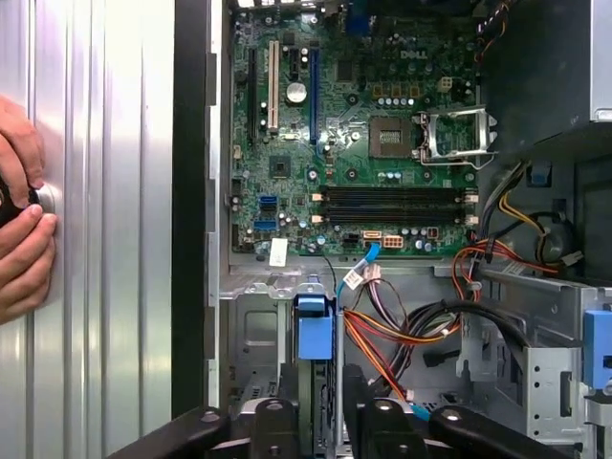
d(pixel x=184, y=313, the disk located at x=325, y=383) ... 0.100 metres
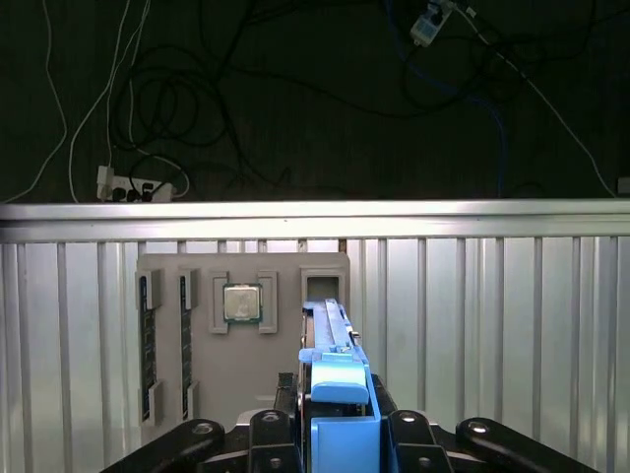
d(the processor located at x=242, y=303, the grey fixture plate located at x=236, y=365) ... 0.065 metres
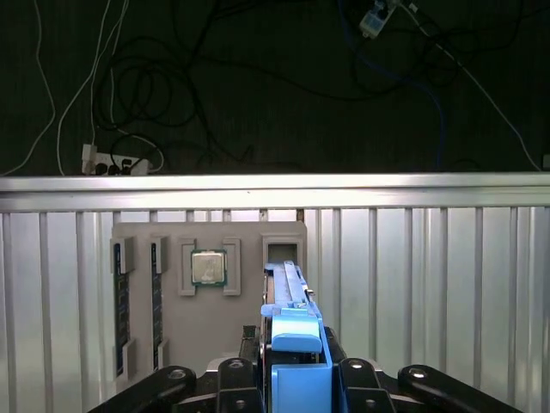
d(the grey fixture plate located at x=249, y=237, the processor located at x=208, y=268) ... 0.053 metres
